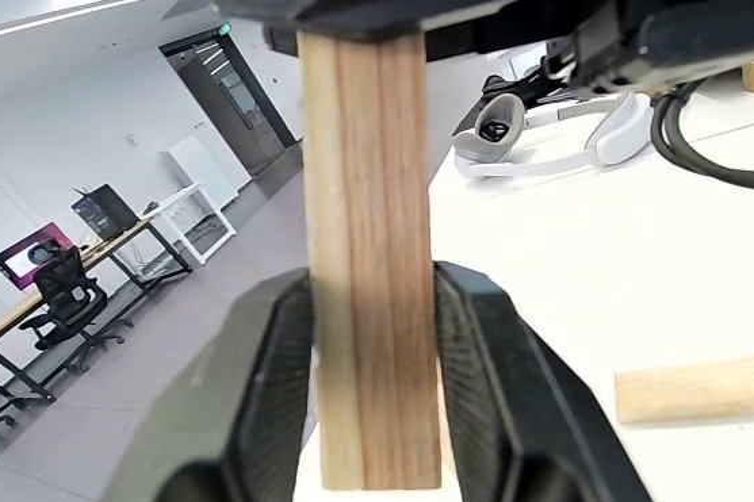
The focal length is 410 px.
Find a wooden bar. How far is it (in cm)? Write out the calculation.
Location: (366, 140)
Opposite edges: (361, 44), (380, 488)
Size in the image = √((380 - 361)² + (488 - 44)²) = 444 px
Actual size ≈ 10.1 cm
Distance = focal length × actual size / size in the image = 410 × 10.1 / 444 = 9.3 cm
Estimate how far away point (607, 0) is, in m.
0.094
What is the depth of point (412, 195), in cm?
8.9
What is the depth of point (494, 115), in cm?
74.9
